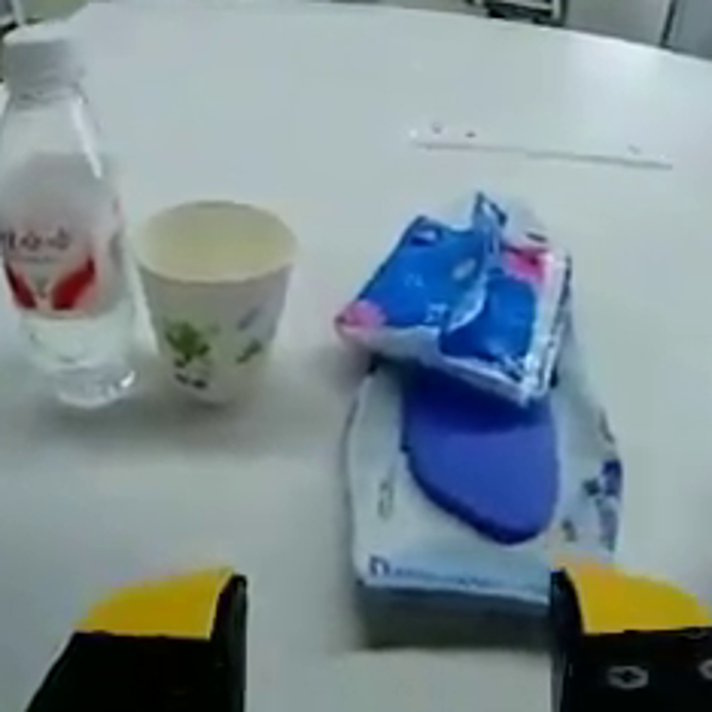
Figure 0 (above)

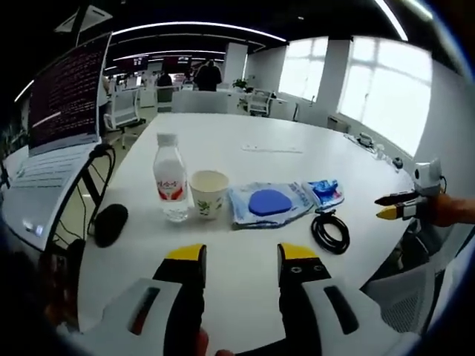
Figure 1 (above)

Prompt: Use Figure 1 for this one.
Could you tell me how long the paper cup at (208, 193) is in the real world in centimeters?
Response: 9

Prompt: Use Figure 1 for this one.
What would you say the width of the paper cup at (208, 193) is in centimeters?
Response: 6

